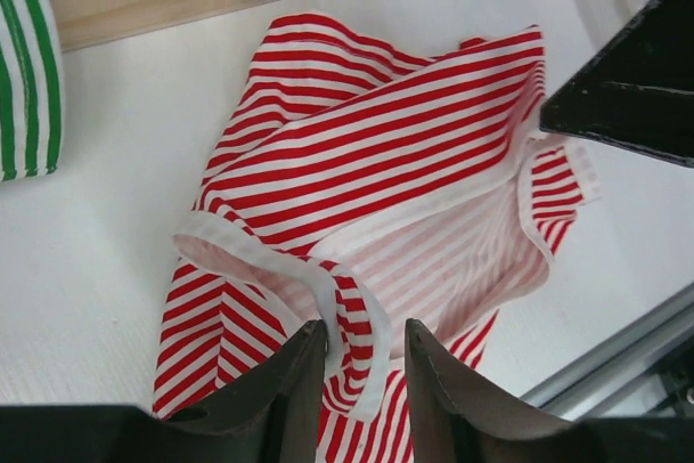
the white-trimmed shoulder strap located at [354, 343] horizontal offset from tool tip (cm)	0.3 left
